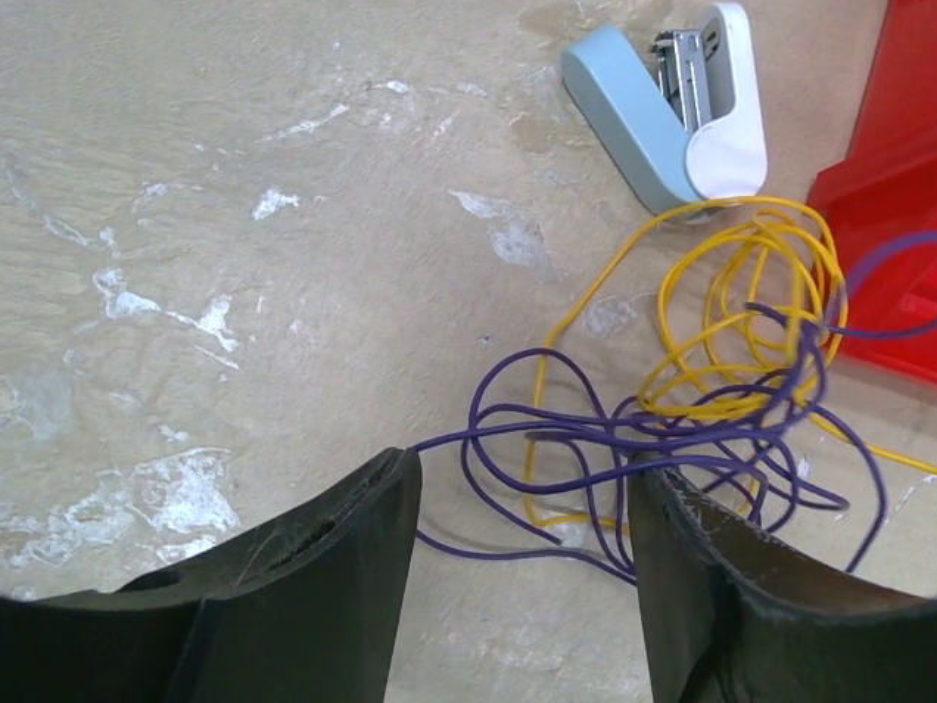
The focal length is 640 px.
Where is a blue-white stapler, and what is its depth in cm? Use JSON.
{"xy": [676, 128], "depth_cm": 18.6}
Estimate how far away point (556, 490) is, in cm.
20.1
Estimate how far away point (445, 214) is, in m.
0.196
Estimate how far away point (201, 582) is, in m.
0.070
